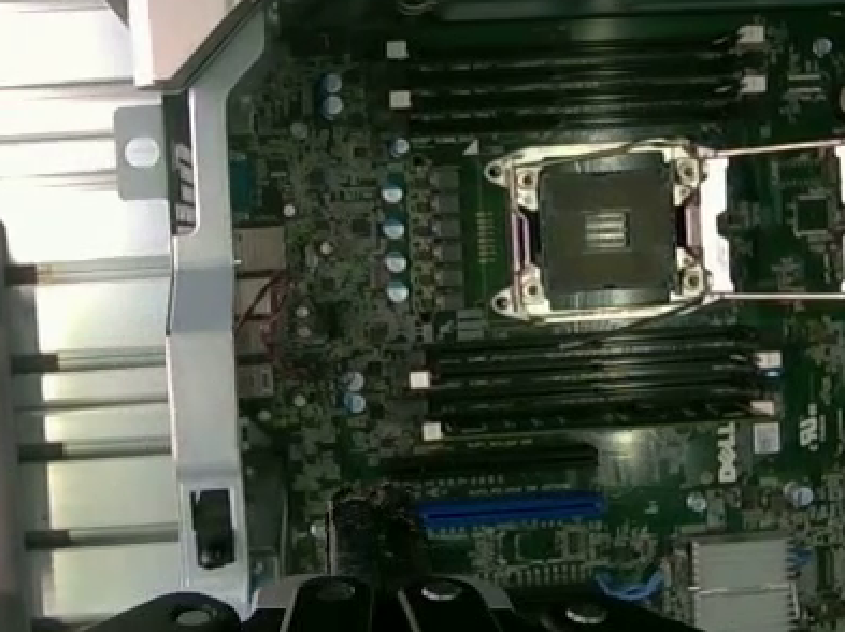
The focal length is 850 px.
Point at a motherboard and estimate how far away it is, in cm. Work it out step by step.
Position in the image: (583, 276)
Endpoints: (573, 23), (583, 584)
Apparent span = sqrt((583 - 573)**2 + (584 - 23)**2) = 561 px
Actual span ~ 24.2 cm
Distance from the camera = focal length * actual span / apparent span = 850 * 24.2 / 561 = 36.7 cm
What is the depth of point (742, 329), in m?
0.361
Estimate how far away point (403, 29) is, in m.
0.348
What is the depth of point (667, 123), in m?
0.360
